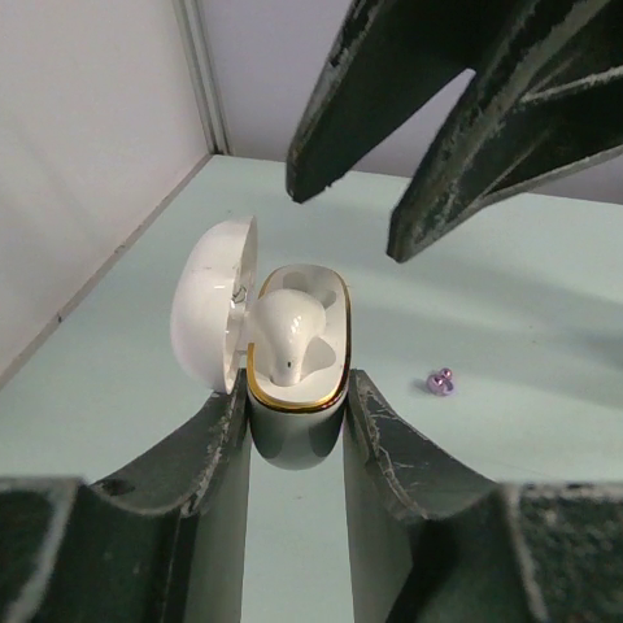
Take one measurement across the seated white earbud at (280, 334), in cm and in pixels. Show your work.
Physical span ~ 1.5 cm
Edge pixels: (249, 319), (308, 347)
Span in the image = sqrt((308 - 249)**2 + (347 - 319)**2) = 65 px
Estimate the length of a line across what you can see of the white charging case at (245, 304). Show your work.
Physical span ~ 4.9 cm
Edge pixels: (194, 247), (340, 409)
Span in the image = sqrt((340 - 194)**2 + (409 - 247)**2) = 218 px
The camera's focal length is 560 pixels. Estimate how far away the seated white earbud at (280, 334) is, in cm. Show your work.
Depth = focal length * physical span / span in the image = 560 * 1.5 / 65 = 12.9 cm
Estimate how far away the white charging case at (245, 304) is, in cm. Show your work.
Depth = focal length * physical span / span in the image = 560 * 4.9 / 218 = 12.6 cm
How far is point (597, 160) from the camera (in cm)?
14.2
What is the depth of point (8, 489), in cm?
3.4
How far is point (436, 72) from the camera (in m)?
0.139
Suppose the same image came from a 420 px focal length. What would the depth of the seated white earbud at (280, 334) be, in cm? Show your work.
Depth = focal length * physical span / span in the image = 420 * 1.5 / 65 = 9.7 cm
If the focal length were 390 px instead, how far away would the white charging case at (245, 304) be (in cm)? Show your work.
Depth = focal length * physical span / span in the image = 390 * 4.9 / 218 = 8.8 cm
